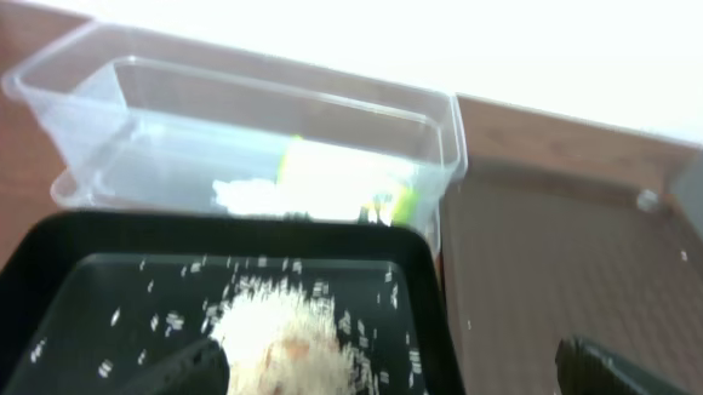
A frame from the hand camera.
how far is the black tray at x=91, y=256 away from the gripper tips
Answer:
292 mm
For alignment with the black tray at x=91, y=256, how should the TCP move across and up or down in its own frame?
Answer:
left 220 mm and down 79 mm
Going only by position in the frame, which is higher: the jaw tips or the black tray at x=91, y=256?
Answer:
the black tray at x=91, y=256
